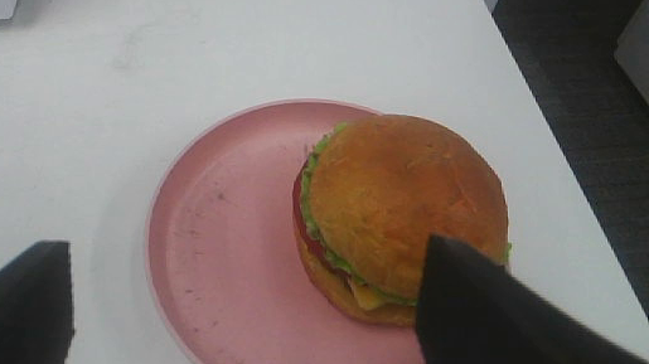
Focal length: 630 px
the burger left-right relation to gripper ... Right.
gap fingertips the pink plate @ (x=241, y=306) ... 10 inches.
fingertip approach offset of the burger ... 7 inches.
